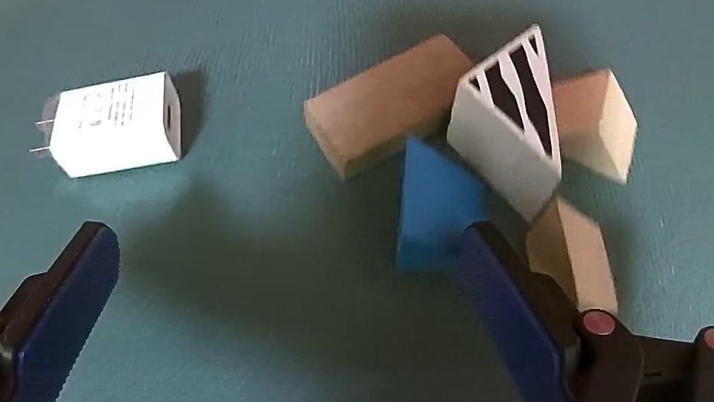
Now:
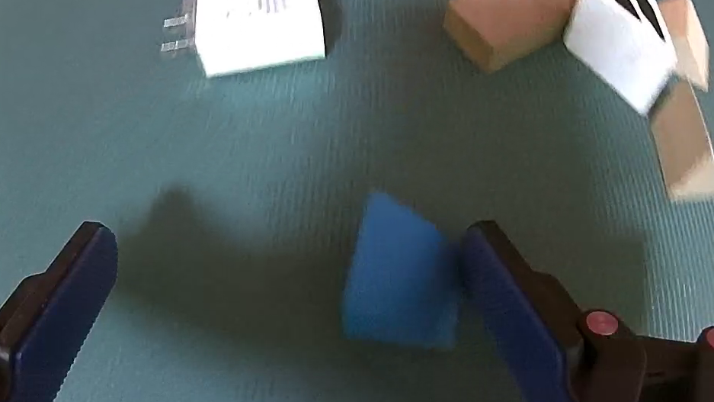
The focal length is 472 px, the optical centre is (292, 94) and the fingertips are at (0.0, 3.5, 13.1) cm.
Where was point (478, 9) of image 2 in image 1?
[338, 112]
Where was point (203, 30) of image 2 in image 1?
[56, 139]
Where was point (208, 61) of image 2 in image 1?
[67, 165]
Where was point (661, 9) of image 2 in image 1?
[557, 103]
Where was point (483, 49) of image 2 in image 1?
[338, 158]
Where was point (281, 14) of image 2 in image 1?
[127, 125]
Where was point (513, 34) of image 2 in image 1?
[377, 138]
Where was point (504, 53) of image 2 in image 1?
[365, 158]
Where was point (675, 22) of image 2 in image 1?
[586, 107]
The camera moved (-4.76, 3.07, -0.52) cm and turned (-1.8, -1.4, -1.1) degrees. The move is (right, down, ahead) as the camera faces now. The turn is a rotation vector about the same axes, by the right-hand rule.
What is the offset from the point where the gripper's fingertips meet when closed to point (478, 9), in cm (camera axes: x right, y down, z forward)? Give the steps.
Match in image 1: (338, 112)
Lens distortion: too large to triangulate
Depth by eye: about 15.5 cm
Right of the camera: about 6.5 cm
Down from the camera: about -3.0 cm
From the fingertips = (right, down, depth) - fingertips = (6.5, -3.0, 15.5) - (0.0, 3.5, 13.1) = (6.5, -6.5, 2.4) cm
Would the fingertips close on that exact spot? no
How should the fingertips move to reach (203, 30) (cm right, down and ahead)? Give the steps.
Match in image 1: (56, 139)
Lens distortion: too large to triangulate
Depth by eye: about 15.5 cm
Right of the camera = (x - centre x) * depth / focal length = (203 - 292) * 15.5 / 472 = -2.9 cm
Down from the camera = (y - centre y) * depth / focal length = (30 - 94) * 15.5 / 472 = -2.1 cm
From the fingertips = (right, down, depth) - fingertips = (-2.9, -2.1, 15.5) - (0.0, 3.5, 13.1) = (-2.9, -5.6, 2.4) cm
Would the fingertips close on that exact spot? no
